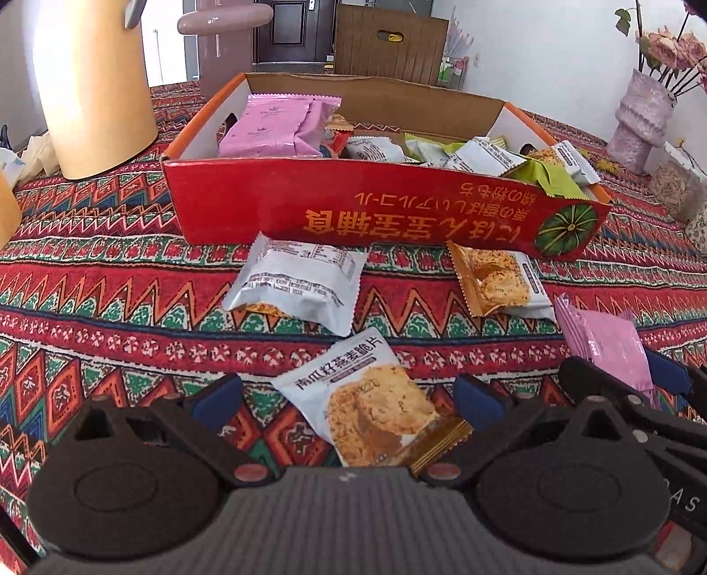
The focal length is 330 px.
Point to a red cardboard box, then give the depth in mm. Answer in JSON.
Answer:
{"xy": [264, 204], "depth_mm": 193}

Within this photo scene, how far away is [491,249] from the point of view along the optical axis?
23.5 centimetres

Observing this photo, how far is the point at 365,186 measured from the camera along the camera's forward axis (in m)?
0.19

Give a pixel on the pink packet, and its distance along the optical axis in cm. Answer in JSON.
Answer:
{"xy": [609, 349], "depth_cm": 13.0}

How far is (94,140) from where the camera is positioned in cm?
25.1

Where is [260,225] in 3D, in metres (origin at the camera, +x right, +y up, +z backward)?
(-0.058, 0.045, -0.206)

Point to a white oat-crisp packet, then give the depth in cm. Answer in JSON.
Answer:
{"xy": [376, 406], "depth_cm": 13.2}

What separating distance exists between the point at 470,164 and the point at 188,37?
9.514 ft

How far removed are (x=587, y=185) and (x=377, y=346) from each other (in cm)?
23.5

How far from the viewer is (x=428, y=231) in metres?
0.22

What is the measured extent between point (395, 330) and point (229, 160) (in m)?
0.14

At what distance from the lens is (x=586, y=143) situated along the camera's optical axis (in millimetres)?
551

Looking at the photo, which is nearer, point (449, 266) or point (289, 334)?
point (289, 334)

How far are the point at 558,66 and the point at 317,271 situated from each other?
4.428 feet

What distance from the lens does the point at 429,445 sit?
0.12m

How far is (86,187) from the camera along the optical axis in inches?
10.47

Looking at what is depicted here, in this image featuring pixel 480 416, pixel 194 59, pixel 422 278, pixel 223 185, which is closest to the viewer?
pixel 480 416

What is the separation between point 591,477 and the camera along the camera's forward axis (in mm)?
46

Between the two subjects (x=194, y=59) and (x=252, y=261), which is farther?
(x=194, y=59)

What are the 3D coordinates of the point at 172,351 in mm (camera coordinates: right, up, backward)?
(-98, -32, -164)
